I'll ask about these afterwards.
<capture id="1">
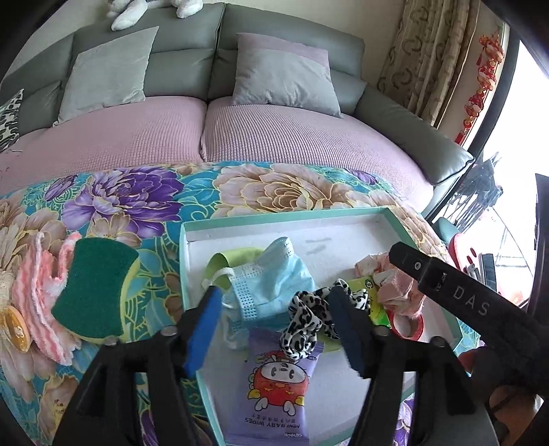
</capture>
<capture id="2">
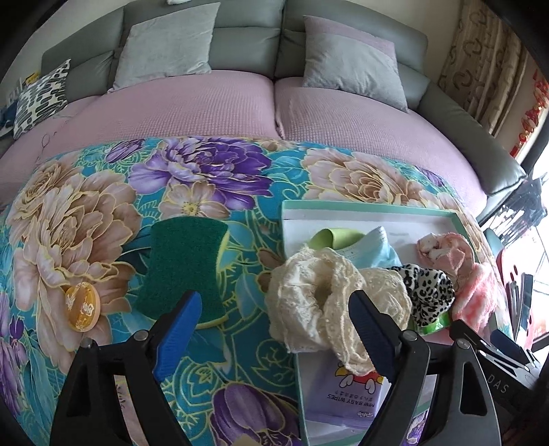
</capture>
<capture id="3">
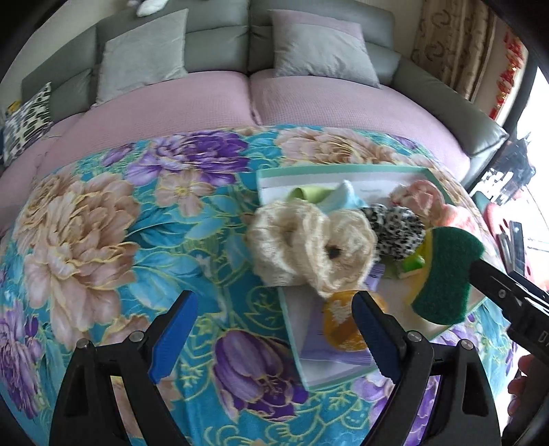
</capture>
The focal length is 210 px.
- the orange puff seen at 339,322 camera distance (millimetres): 141
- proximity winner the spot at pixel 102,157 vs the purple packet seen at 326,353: purple packet seen at 326,353
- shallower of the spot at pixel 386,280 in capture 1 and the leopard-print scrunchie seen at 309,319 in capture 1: leopard-print scrunchie seen at 309,319 in capture 1
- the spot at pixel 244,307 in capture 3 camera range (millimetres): 184
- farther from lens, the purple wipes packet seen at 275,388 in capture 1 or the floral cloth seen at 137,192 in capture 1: floral cloth
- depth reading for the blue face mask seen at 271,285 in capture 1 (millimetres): 165
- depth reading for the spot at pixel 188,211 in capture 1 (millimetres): 244
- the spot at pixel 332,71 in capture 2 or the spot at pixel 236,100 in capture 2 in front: spot at pixel 236,100 in capture 2
